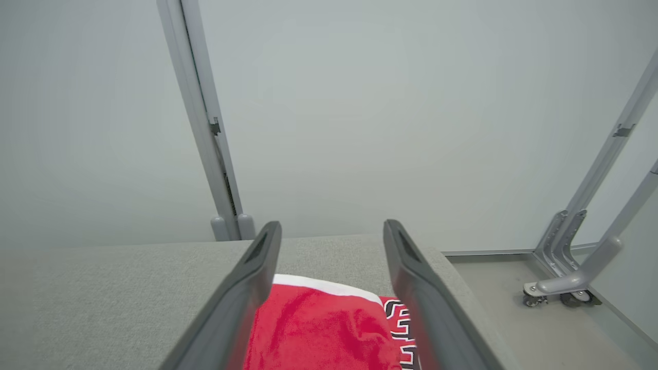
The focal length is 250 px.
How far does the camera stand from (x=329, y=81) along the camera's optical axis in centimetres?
54.9

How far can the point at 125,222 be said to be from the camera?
0.66 metres

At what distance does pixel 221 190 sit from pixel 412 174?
1.672ft

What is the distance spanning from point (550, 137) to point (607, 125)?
0.17 meters

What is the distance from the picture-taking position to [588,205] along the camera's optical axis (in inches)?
28.94

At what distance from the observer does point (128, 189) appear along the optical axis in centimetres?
61.3

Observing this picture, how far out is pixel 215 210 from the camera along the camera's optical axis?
0.68 m

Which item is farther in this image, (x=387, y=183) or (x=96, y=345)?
(x=387, y=183)

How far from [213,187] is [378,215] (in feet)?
1.52

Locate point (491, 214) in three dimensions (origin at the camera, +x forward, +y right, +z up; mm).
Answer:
(795, 518, -26)

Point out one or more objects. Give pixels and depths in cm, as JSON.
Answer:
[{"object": "garment", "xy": [319, 329], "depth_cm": 22.0}]

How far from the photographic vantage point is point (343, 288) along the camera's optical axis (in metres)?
0.26

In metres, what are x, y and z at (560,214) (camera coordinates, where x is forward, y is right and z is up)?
(0.782, 0.738, -0.028)

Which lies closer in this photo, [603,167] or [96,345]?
[96,345]

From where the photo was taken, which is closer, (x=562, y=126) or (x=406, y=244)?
(x=406, y=244)

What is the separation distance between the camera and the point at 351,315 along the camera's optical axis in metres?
0.22

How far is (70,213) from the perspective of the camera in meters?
0.62

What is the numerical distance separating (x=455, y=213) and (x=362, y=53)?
53.3 cm
